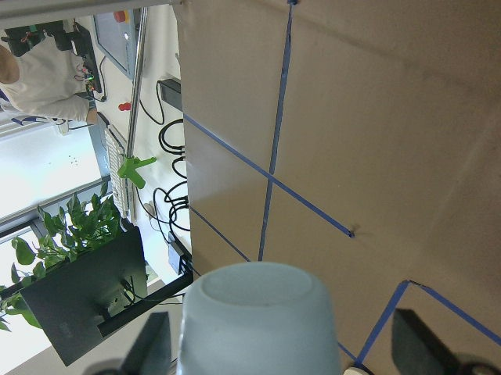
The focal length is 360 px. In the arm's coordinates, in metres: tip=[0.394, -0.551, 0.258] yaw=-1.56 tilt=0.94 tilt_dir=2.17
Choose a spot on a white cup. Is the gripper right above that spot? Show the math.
White cup: pixel (258, 318)
Where the gripper would land: (500, 137)
Gap right in the picture ≈ 0.014 m, ignoring height (the point only appears left of the landing spot because of the viewpoint)
Gap up in the picture ≈ 0.036 m, ignoring height (the point only appears below the landing spot because of the viewpoint)
Picture right, in the arm's axes = (cos(yaw), sin(yaw)) = (cos(-1.56), sin(-1.56)) = (0.011, -1.000)
Picture up, in the arm's axes = (-sin(yaw), cos(yaw)) = (1.000, 0.011)
Move = gap right · picture right + gap up · picture up = 0.014 · (0.011, -1.000) + 0.036 · (1.000, 0.011) = (0.036, -0.014) m
Goal = tip + move = (0.394, -0.551) + (0.036, -0.014) = (0.430, -0.565) m
Distance to move = √(0.036² + (-0.014)²) = 0.039 m
Lined up (within 0.02 m)? 0.039 ≥ 0.02, so no
